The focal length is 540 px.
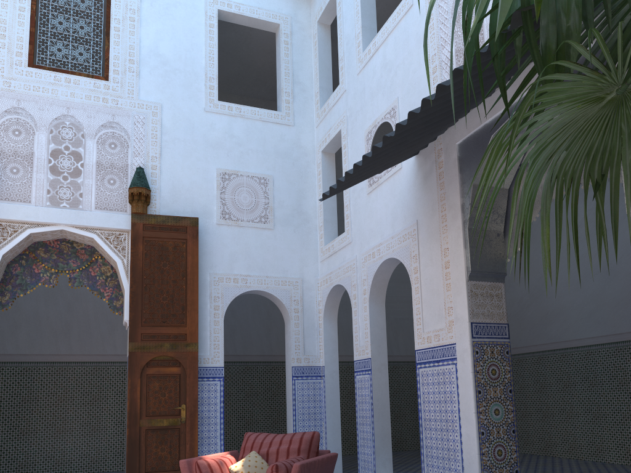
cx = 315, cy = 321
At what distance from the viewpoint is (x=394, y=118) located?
402 cm

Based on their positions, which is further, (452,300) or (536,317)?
(536,317)

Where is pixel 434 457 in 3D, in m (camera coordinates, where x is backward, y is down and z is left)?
(-3.43, 0.86, -0.75)

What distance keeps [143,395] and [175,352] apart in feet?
1.44

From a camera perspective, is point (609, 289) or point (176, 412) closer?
point (176, 412)

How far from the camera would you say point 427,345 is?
3.53 meters

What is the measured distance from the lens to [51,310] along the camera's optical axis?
6.50 m

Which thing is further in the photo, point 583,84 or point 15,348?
point 15,348

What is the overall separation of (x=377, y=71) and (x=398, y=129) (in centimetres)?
207

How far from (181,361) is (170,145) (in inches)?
79.4

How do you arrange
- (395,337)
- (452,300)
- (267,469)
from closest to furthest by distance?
1. (267,469)
2. (452,300)
3. (395,337)

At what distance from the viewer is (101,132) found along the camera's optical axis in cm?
476

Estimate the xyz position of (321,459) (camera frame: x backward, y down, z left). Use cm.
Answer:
(-318, 81, -3)

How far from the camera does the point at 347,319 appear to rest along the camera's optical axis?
7951 millimetres

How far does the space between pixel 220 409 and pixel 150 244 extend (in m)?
1.58

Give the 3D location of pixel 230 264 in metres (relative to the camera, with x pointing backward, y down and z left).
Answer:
(-5.04, -0.53, 0.79)

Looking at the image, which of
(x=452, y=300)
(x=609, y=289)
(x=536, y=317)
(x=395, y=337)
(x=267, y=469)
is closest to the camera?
(x=267, y=469)

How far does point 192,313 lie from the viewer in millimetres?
4715

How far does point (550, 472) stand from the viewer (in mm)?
5441

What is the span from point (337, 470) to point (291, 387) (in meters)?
0.88

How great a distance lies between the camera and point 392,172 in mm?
4033

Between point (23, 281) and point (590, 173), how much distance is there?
4388 mm

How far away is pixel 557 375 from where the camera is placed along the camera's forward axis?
21.9 feet
